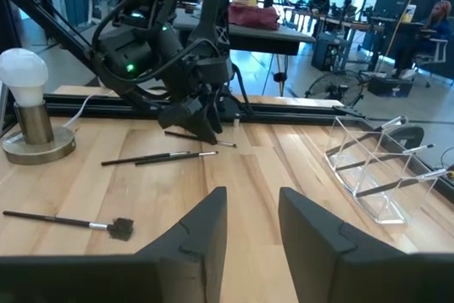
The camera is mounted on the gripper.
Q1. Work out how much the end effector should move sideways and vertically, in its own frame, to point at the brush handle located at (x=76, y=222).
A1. Aligning the claw with the brush handle located at (x=76, y=222) in the gripper frame takes 0.186 m left and 0.131 m down.

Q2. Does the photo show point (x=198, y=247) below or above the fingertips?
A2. In the photo, point (x=198, y=247) is below the fingertips.

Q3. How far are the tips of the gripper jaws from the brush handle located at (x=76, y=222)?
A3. The brush handle located at (x=76, y=222) sits 0.284 m from the gripper's fingertips.

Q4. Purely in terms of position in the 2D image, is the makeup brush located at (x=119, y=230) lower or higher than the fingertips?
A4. The makeup brush located at (x=119, y=230) is lower in the 2D image.

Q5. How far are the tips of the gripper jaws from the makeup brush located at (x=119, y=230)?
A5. The makeup brush located at (x=119, y=230) sits 0.251 m from the gripper's fingertips.

